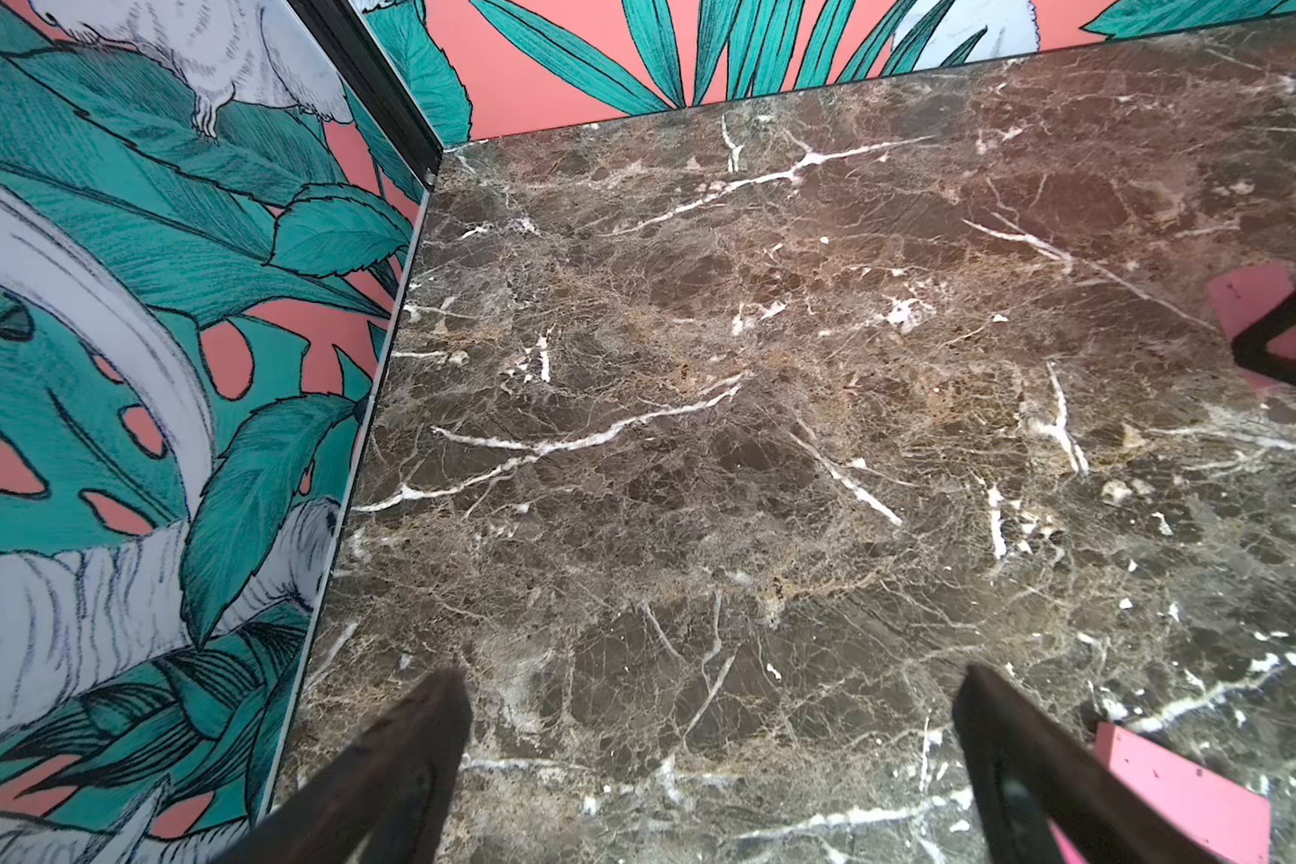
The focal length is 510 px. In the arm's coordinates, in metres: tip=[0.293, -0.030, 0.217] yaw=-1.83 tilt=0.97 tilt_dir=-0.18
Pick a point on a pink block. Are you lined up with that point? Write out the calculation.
Pink block: at (1185, 789)
Going straight down, the gripper lands at: (754, 696)
Error right in the image ≈ 0.190 m
Error up in the image ≈ -0.037 m
Image right, in the arm's axes = (cos(yaw), sin(yaw)) = (cos(-1.83), sin(-1.83)) = (-0.256, -0.967)
Image up, in the arm's axes = (-sin(yaw), cos(yaw)) = (0.967, -0.256)
Move = error right × image right + error up × image up = 0.190 × (-0.256, -0.967) + (-0.037) × (0.967, -0.256) = (-0.084, -0.174) m
Target = tip + move = (0.293, -0.030) + (-0.084, -0.174) = (0.209, -0.204) m
Distance to move = √((-0.084)² + (-0.174)²) = 0.193 m
Lined up (within 0.02 m)? 0.193 ≥ 0.02, so no
